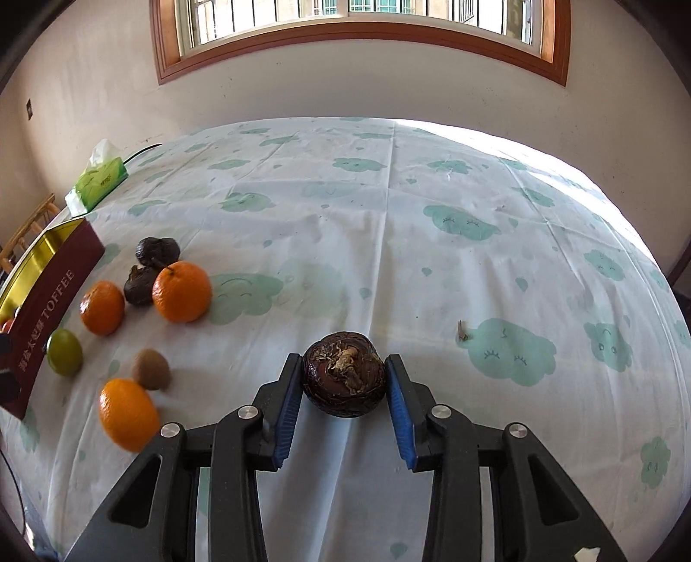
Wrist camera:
- With the origin at the small brown fruit at (x=150, y=367) and x increasing to the right in the image, is the dark brown wrinkled fruit at (x=344, y=377)'s x coordinate negative or positive?
- Positive.
- If you covered the half of the photo that does show the small brown fruit at (x=150, y=367), which half would stay visible, right or left?
- Right.
